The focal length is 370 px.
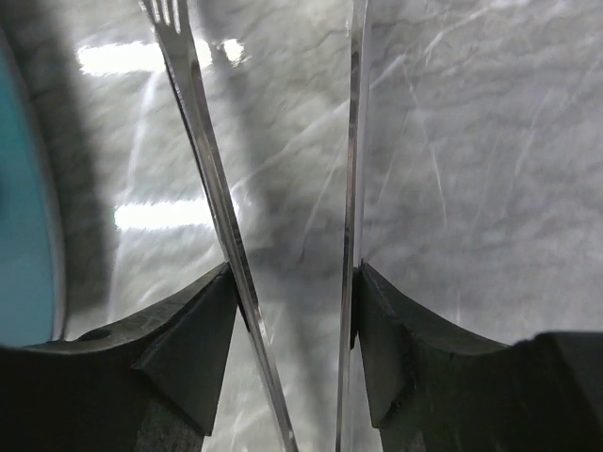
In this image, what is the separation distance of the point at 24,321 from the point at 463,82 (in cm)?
19.6

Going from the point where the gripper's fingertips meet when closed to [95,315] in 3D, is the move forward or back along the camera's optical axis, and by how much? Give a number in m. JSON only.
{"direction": "forward", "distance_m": 0.023}

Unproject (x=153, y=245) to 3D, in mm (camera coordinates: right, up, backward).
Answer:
(-67, -9, -159)

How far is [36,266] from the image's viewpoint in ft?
0.470

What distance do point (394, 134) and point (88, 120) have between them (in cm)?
11.8

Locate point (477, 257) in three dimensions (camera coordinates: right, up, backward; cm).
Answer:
(7.2, -1.4, -15.7)

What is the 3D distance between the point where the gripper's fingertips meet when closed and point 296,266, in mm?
12

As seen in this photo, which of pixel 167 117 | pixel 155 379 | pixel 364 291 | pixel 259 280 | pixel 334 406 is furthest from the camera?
pixel 334 406

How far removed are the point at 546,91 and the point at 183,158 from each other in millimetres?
140

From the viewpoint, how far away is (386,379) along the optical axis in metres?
0.084

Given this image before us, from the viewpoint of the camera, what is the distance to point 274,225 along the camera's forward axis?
155 mm

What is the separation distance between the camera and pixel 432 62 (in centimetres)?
13.3

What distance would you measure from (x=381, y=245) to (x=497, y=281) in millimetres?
55

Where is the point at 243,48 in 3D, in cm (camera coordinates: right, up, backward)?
(-2.3, 6.3, -13.3)

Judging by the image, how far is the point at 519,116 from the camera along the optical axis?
13.8 centimetres

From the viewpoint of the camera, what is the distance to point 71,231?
0.519 feet

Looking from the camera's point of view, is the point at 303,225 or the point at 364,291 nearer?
the point at 364,291

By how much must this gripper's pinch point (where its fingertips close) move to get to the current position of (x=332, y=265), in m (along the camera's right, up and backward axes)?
(0.015, 0.001, -0.011)

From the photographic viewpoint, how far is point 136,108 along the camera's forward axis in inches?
5.53

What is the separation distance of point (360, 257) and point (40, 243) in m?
0.127

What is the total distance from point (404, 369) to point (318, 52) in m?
0.110

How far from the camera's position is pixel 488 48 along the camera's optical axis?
0.131 m

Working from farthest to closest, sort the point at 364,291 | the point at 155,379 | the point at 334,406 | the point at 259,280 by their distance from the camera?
the point at 334,406 → the point at 259,280 → the point at 364,291 → the point at 155,379

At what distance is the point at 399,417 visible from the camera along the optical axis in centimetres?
7.3

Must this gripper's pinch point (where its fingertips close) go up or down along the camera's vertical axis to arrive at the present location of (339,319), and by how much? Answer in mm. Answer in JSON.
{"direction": "down", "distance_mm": 25}

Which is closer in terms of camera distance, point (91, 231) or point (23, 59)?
point (23, 59)

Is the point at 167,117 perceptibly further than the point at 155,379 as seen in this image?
Yes
